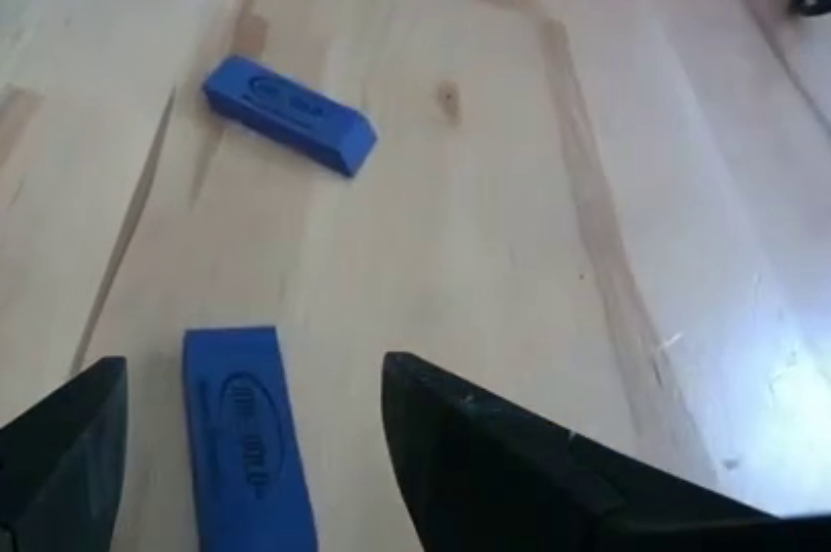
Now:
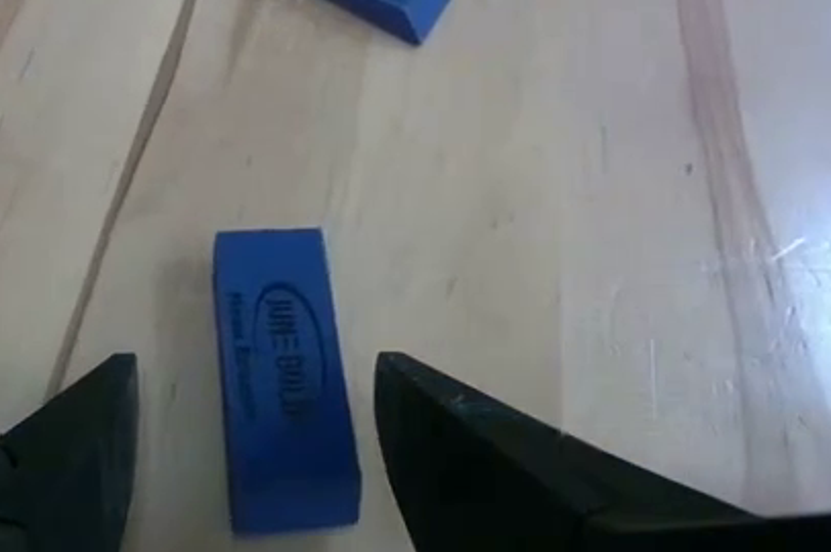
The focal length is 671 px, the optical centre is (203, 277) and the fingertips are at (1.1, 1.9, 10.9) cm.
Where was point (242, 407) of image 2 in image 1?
[211, 482]
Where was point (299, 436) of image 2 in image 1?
[264, 506]
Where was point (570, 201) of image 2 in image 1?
[485, 304]
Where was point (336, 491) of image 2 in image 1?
out of view
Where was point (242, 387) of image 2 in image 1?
[211, 464]
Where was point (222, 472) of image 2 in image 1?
[194, 544]
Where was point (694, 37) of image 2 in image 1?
[577, 173]
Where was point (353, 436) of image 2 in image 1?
[310, 509]
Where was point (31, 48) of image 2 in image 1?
[23, 177]
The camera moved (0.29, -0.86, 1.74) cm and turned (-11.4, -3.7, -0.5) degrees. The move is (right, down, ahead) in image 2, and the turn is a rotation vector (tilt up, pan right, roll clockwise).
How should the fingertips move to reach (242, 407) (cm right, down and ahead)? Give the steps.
Match in image 1: (211, 482)
Lens distortion: small
Without the rotation = (211, 482) rotated by (11.4, 3.7, 0.5) degrees = (252, 343)
Disparity in y = 343 - 407 = -64 px
Pixels from centre = 343 - 277 = 66 px
Depth = (focal length * move down - pixels from centre * move ahead) / disparity = (671 * (-0.86) - 66 * 1.74) / (-64) = (-577.06 - 114.84) / (-64) = -691.9 / (-64) = 10.8 cm
Right of the camera = (x - centre x) * depth / focal length = (242 - 203) * 10.8 / 671 = 0.6 cm
Down from the camera = (y - centre y) * depth / focal length = (407 - 277) * 10.8 / 671 = 2.1 cm
Offset = (right, down, depth) - fingertips = (0.6, 2.1, 10.8) - (1.1, 1.9, 10.9) = (-0.5, 0.2, -0.1) cm
If I closed now, would that point be between the fingertips? yes
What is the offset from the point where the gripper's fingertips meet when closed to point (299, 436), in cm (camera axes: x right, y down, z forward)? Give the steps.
Match in image 1: (264, 506)
Lens distortion: small
Without the rotation = (264, 506) rotated by (11.4, 3.7, 0.5) degrees = (303, 366)
Disparity in y = 366 - 436 = -70 px
Pixels from centre = 366 - 277 = 89 px
Depth = (focal length * move down - pixels from centre * move ahead) / disparity = (671 * (-0.86) - 89 * 1.74) / (-70) = (-577.06 - 154.86) / (-70) = -731.92 / (-70) = 10.5 cm
Right of the camera = (x - centre x) * depth / focal length = (299 - 203) * 10.5 / 671 = 1.5 cm
Down from the camera = (y - centre y) * depth / focal length = (436 - 277) * 10.5 / 671 = 2.5 cm
Offset = (right, down, depth) - fingertips = (1.5, 2.5, 10.5) - (1.1, 1.9, 10.9) = (0.4, 0.6, -0.4) cm
If I closed now, would that point be between the fingertips? yes
